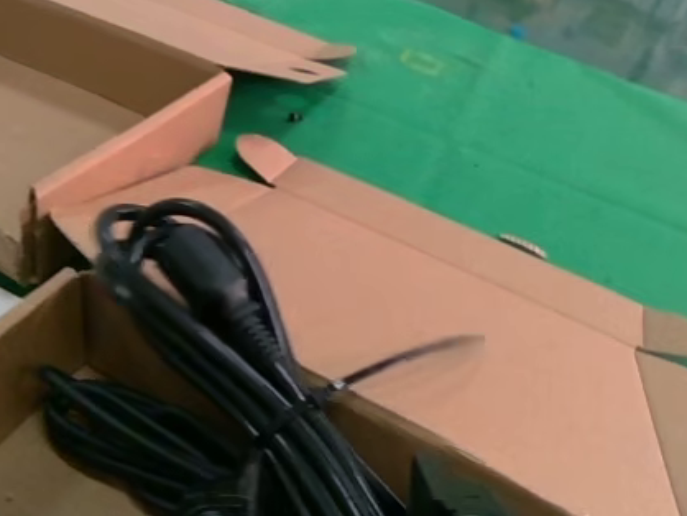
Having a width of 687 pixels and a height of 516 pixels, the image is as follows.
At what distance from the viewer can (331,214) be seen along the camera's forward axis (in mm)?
388

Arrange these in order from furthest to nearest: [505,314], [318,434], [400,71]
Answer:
[400,71]
[505,314]
[318,434]

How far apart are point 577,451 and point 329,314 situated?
119 mm

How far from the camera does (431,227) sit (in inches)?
16.09

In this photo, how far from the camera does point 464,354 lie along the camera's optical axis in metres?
0.30

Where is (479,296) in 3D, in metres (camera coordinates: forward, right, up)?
(0.361, 0.074, -0.021)

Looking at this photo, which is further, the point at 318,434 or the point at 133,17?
the point at 133,17

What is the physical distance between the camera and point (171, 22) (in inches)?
20.71

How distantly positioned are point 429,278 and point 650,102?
1.478 feet

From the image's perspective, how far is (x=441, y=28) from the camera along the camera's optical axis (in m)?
0.70

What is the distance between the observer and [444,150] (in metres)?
0.50

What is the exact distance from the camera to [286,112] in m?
0.49

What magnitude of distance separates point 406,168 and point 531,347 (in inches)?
7.27

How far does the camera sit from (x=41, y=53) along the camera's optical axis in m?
0.44

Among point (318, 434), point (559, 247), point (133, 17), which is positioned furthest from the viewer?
point (133, 17)

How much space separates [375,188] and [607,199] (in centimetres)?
19.6

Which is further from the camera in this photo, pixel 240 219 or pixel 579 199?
pixel 579 199

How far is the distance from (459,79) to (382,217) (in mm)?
266

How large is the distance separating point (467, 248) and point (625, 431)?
0.489 ft

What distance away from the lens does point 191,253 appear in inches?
7.90

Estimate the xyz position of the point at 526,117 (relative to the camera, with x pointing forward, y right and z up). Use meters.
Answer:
(0.582, 0.164, 0.126)

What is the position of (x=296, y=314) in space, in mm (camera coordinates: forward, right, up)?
(300, -22, -26)

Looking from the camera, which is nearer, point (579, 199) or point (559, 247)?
point (559, 247)
